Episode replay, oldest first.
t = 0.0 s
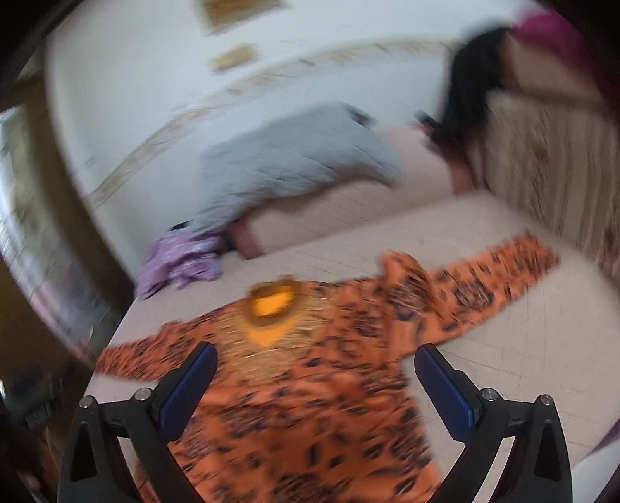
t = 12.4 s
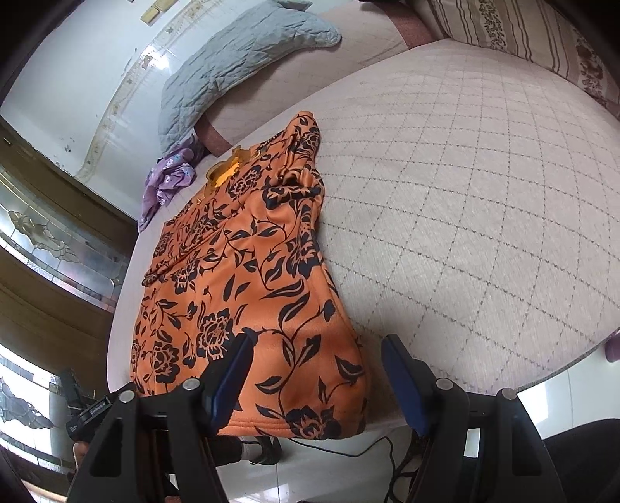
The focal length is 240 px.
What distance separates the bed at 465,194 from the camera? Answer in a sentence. The depth is 164mm.
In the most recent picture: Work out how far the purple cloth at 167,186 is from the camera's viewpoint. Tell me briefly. Estimated at 641mm.
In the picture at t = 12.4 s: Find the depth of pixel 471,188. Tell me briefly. Approximately 161mm.
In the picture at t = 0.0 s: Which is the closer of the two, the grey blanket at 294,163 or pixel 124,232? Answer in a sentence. The grey blanket at 294,163 is closer.
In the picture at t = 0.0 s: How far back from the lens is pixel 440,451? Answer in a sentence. It's about 173mm away.
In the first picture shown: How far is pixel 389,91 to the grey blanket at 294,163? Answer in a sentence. I get 570mm.
